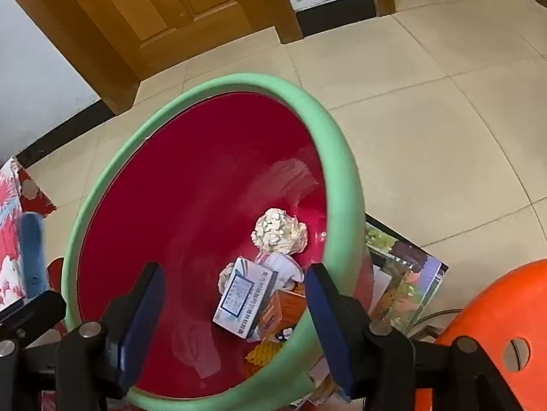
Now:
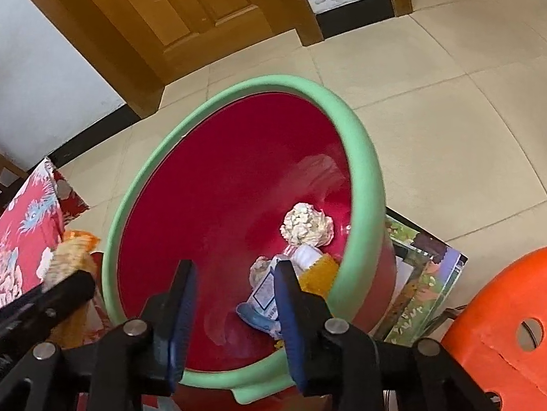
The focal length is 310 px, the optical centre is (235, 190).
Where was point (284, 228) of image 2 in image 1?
[255, 234]
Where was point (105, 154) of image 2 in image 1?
[79, 150]
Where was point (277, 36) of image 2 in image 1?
[255, 33]
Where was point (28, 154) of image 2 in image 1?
[2, 150]
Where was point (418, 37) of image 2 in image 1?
[400, 38]
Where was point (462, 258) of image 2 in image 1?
[443, 267]
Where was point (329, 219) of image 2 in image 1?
[303, 226]
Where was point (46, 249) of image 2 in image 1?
[7, 257]
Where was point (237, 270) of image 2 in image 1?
[206, 277]
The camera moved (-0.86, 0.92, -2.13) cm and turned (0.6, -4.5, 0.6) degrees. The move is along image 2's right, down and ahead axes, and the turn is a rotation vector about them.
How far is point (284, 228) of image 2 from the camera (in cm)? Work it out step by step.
Same point in image 1: (255, 234)
Lens distortion: small
With the camera's turn undone = (255, 234) rotated by (-0.6, 4.5, -0.6) degrees = (280, 237)
Parallax in y = 237 - 228 = 9 px, too small to triangulate
Depth by eye ≈ 41.8 cm
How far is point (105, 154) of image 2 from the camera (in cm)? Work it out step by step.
Same point in image 1: (79, 150)
Lens distortion: too large to triangulate
Depth by eye ≈ 157.1 cm
